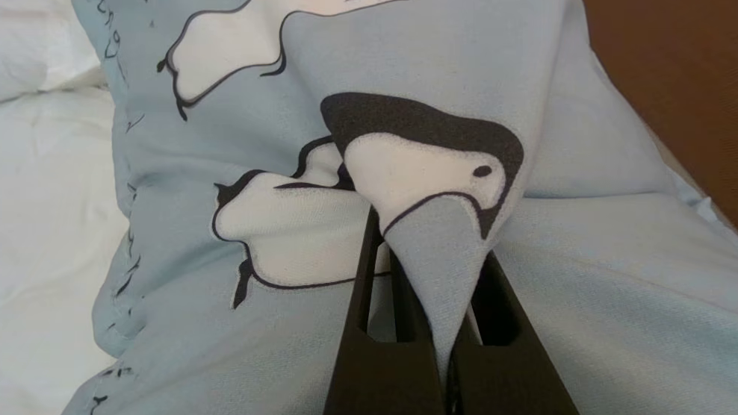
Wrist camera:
[request] What distance is the spot at (258, 167) from the camera at?
[reply] 169 mm.
[request] Answer this for the image: the spot at (475, 54) closer to the camera than the spot at (443, 113)? (yes/no)
[reply] No.
[request] Quick one: how much further out is the spot at (730, 134) than the spot at (135, 363)?
[reply] 349 mm.
[request] Could you work out the distance between the spot at (135, 363) and the spot at (475, 54)?
[reply] 146 mm.
